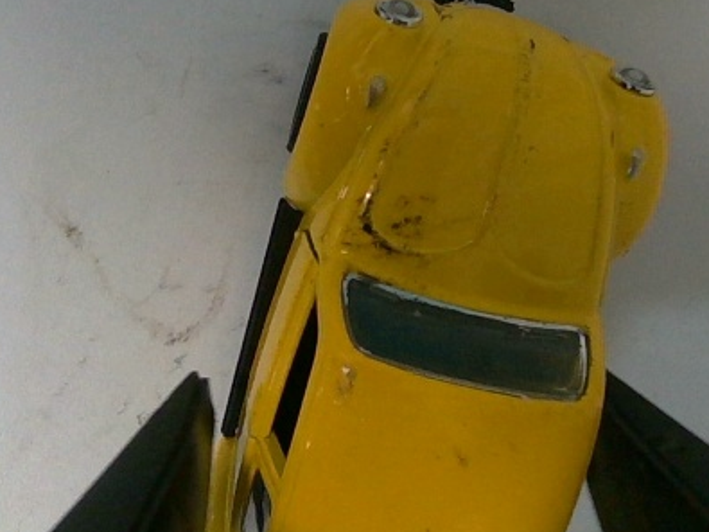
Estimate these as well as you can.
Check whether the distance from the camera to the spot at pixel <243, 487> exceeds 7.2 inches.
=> Nope.
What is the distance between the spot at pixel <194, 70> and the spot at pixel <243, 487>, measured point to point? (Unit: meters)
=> 0.060
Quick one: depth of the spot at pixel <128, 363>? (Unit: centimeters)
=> 11.7
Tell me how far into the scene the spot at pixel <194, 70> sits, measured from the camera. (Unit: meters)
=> 0.106
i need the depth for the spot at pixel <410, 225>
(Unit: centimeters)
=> 8.3
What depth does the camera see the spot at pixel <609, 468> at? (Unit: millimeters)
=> 89
